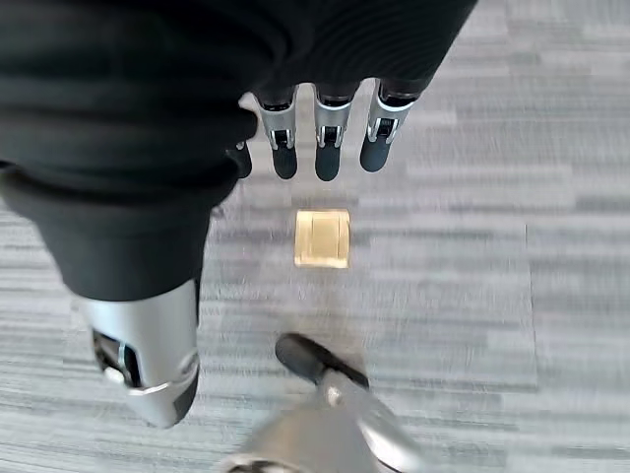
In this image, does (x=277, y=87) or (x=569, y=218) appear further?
(x=569, y=218)

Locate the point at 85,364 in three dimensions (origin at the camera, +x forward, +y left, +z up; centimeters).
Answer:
(61.1, 42.3, -22.1)

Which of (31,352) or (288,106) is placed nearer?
(288,106)

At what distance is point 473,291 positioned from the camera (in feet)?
1.858

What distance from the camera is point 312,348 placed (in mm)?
563

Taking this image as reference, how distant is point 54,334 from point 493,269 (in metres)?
0.855

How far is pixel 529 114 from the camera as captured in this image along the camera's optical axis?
0.575 meters

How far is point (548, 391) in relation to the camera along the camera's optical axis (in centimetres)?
54.0

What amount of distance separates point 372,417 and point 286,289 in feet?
1.016

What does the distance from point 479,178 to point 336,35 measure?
61.5 cm

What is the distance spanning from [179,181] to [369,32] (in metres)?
0.051

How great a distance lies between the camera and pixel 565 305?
54.9cm

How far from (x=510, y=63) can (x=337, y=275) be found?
517 millimetres

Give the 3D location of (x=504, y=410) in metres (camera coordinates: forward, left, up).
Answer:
(0.544, -0.357, -0.278)

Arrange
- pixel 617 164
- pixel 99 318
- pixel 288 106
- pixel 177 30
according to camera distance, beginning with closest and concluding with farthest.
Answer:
pixel 177 30
pixel 99 318
pixel 288 106
pixel 617 164

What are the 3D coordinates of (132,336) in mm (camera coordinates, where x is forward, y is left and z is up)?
(66, 36, -18)

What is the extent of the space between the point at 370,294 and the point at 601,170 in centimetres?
46.9

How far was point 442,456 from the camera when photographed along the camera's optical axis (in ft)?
1.793

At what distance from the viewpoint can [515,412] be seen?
542 mm

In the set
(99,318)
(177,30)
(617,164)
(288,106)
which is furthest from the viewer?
(617,164)

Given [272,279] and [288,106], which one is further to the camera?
[272,279]

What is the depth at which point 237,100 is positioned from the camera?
6.0 centimetres

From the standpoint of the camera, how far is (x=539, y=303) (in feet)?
1.817
